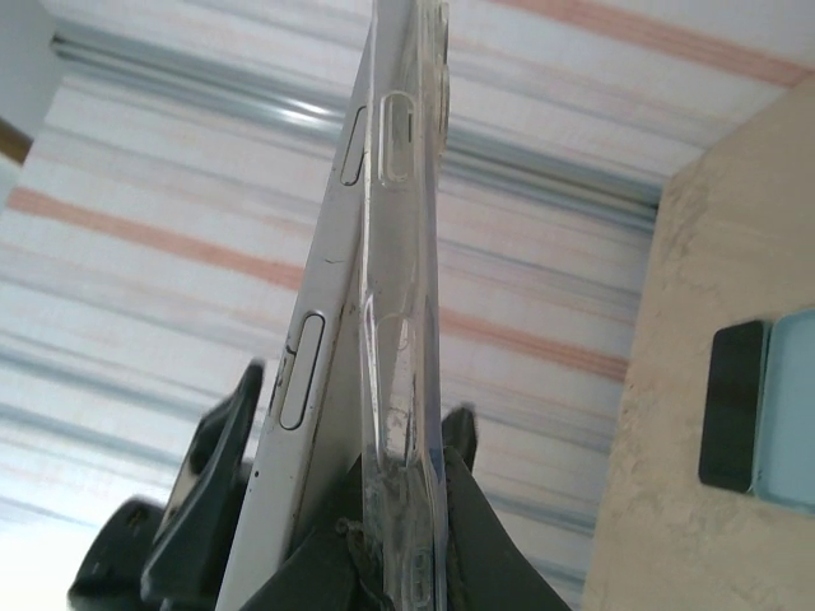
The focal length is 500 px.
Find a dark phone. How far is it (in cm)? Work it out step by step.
Location: (740, 346)
Endpoints: (723, 487), (741, 324)
Size in pixels = √((741 - 723)² + (487 - 324)²) = 164 px
Real size ≈ 14.4 cm
Distance from the camera = focal length × real size / size in pixels = 500 × 14.4 / 164 = 43.9 cm
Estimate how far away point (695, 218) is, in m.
0.60
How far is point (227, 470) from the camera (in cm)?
20.0
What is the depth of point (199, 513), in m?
0.19
